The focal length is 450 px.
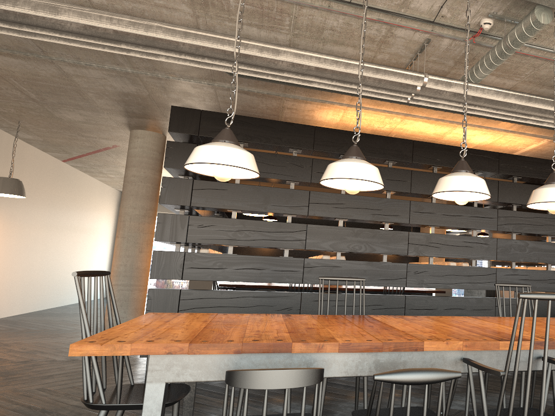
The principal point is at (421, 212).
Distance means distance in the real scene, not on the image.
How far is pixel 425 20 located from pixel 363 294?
2.22m

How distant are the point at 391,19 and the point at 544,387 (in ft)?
9.86

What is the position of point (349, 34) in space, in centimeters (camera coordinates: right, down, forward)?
(-61, -154, 389)

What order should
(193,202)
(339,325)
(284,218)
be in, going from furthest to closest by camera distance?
(284,218) > (193,202) > (339,325)

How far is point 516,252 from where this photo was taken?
19.6 feet

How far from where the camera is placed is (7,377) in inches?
159

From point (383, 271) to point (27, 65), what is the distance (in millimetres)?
4425

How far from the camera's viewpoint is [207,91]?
209 inches

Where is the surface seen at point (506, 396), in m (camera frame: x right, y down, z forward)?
(0.80, 1.69, 4.15)

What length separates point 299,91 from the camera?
5.20 m

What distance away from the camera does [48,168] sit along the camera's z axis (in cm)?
898

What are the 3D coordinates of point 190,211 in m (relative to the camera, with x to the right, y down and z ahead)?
(-2.68, -0.01, 5.25)

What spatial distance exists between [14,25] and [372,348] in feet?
11.8

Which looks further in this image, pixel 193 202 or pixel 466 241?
pixel 466 241

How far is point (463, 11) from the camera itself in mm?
3469

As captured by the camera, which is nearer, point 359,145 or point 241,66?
point 241,66

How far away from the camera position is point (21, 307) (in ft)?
27.8

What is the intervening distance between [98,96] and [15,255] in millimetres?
4629

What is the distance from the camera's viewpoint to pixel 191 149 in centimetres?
483

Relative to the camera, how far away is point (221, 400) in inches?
144

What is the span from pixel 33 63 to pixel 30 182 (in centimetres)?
488

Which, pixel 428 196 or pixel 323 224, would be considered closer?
pixel 428 196

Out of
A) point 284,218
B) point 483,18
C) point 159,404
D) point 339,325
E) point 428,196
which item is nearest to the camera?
point 159,404
